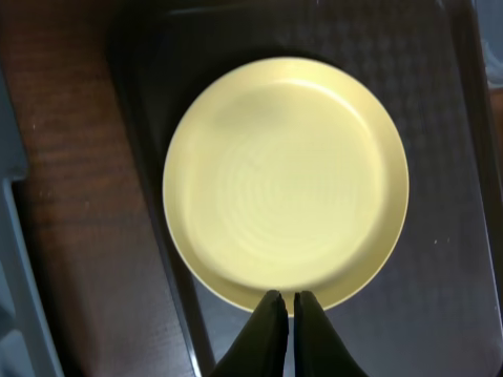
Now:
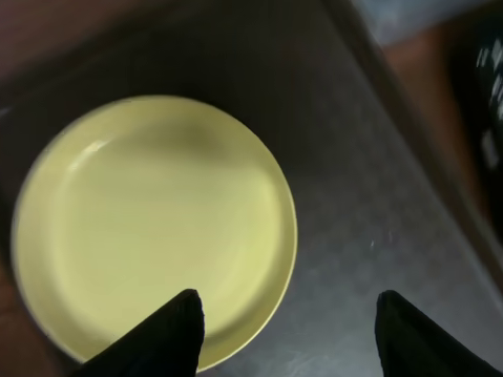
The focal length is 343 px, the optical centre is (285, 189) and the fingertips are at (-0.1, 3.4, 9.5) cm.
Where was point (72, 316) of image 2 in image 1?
[192, 244]
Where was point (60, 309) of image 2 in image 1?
[183, 234]
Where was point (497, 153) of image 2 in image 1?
out of view
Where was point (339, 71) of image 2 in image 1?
[453, 97]
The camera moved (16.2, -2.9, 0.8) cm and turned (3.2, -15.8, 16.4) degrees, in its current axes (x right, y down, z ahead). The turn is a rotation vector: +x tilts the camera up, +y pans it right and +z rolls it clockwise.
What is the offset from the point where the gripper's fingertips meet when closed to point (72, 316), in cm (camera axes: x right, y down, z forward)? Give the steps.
Same point in image 1: (192, 244)
Lens distortion: small
With the camera's turn undone = (192, 244) rotated by (-3.2, 15.8, -16.4) degrees = (309, 272)
Shift in x = 309 - 72 = 237 px
Pixels from centre = 309 - 285 = 24 px
Depth = (focal length * move right - pixels from centre * move ahead) / shift = (343 * 16.2 - 24 * 0.8) / 237 = (5556.6 - 19.2) / 237 = 5537.4 / 237 = 23.4 cm
Right of the camera: about -14.7 cm
Down from the camera: about 8.8 cm
Offset = (right, down, depth) - fingertips = (-14.7, 8.8, 23.4) - (-0.1, 3.4, 9.5) = (-14.6, 5.4, 13.9) cm
Would closing now pinch that exact spot? no
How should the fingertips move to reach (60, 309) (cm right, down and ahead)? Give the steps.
Same point in image 1: (183, 234)
Lens distortion: small
With the camera's turn undone = (183, 234) rotated by (-3.2, 15.8, -16.4) degrees = (298, 265)
Shift in x = 298 - 60 = 238 px
Pixels from centre = 298 - 285 = 13 px
Depth = (focal length * move right - pixels from centre * move ahead) / shift = (343 * 16.2 - 13 * 0.8) / 238 = (5556.6 - 10.4) / 238 = 5546.2 / 238 = 23.3 cm
Right of the camera: about -15.5 cm
Down from the camera: about 8.3 cm
Offset = (right, down, depth) - fingertips = (-15.5, 8.3, 23.3) - (-0.1, 3.4, 9.5) = (-15.4, 4.9, 13.8) cm
Would closing now pinch that exact spot? no
